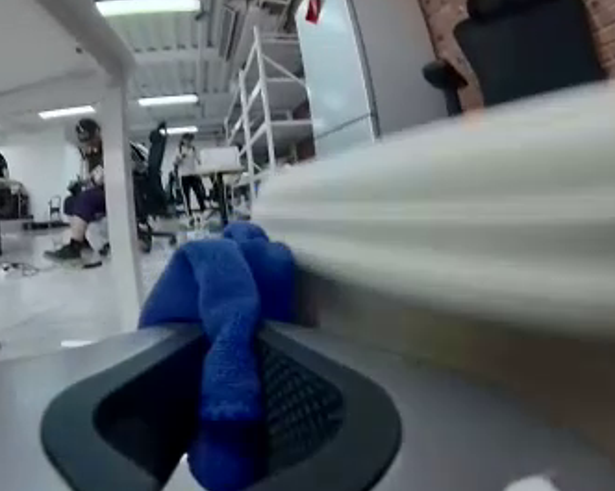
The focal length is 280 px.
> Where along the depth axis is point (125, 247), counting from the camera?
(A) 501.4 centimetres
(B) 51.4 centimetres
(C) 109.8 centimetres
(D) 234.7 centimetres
(B) 51.4 centimetres
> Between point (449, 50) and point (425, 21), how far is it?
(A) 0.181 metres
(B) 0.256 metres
(B) 0.256 metres
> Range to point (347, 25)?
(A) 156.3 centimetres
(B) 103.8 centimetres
(B) 103.8 centimetres
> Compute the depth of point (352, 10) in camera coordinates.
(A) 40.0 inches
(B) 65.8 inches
(A) 40.0 inches
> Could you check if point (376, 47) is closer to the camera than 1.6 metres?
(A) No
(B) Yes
(B) Yes
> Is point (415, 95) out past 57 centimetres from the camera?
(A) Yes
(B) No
(A) Yes
